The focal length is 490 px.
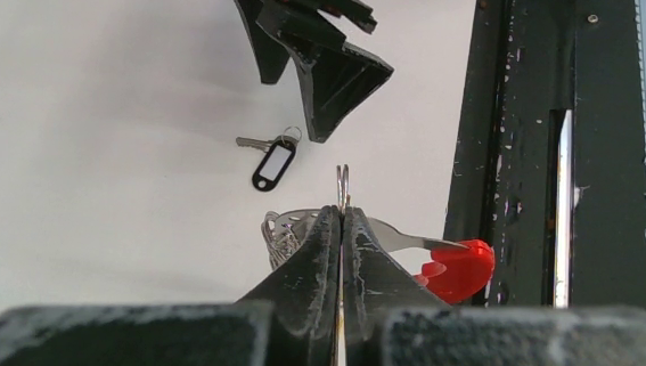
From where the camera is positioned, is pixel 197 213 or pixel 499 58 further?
pixel 499 58

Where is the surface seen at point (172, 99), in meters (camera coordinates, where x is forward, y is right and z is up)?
(0.446, -0.135, 0.075)

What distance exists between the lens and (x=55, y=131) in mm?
439

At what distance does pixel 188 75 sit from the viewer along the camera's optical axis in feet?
1.493

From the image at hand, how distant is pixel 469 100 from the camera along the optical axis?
1.417 feet

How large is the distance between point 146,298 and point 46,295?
0.077 m

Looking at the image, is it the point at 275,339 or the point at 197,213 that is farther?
the point at 197,213

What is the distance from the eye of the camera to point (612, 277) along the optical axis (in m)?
0.350

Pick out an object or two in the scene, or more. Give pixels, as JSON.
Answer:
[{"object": "keyring", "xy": [280, 159]}]

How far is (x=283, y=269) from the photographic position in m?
0.098

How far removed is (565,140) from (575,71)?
0.074 meters

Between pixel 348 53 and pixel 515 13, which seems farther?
pixel 515 13

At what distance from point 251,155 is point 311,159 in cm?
5.1

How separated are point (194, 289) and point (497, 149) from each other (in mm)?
266

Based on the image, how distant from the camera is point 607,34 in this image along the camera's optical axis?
439 millimetres

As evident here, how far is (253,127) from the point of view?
1.404 ft

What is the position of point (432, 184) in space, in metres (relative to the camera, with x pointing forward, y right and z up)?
(0.395, 0.089, -0.001)

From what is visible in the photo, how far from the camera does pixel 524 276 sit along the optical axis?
1.172 ft
